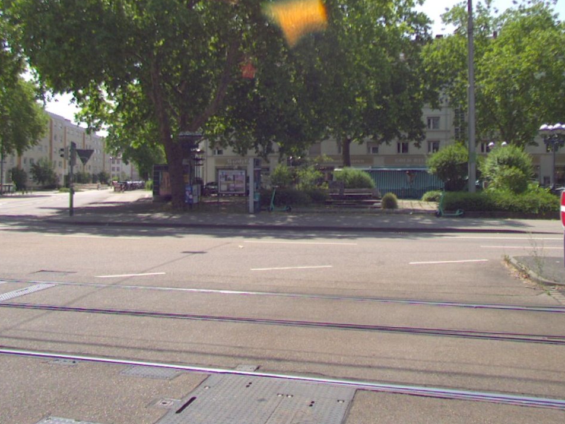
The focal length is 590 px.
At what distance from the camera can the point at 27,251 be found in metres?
12.4

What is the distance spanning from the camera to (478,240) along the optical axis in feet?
51.3

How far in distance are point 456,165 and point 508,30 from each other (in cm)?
1874

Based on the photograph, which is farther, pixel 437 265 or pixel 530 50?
pixel 530 50

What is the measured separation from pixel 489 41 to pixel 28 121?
49639 millimetres

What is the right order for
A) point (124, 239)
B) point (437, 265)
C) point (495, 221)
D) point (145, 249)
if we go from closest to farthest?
point (437, 265), point (145, 249), point (124, 239), point (495, 221)

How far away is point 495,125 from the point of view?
60.8m

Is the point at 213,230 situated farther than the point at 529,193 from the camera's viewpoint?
No

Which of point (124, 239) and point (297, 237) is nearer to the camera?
point (124, 239)

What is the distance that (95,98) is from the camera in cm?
4442

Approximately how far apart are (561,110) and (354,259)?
43.4 m

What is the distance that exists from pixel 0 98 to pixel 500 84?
51.7 meters

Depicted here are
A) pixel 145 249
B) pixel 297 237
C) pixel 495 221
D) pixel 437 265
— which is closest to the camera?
pixel 437 265

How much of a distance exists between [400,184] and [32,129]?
43864mm

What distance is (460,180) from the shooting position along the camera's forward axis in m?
41.6

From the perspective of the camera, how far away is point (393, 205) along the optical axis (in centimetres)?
3050

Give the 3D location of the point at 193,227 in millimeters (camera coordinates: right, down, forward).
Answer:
(-3183, 515, 21276)

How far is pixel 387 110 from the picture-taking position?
55.9 meters

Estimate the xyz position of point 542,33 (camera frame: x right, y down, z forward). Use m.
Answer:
(20.30, -13.54, 45.74)

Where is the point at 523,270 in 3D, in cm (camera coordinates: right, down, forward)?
(382, 89, 960)

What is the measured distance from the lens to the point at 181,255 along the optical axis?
472 inches

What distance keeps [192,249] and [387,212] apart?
15892mm

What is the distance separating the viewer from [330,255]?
38.9ft
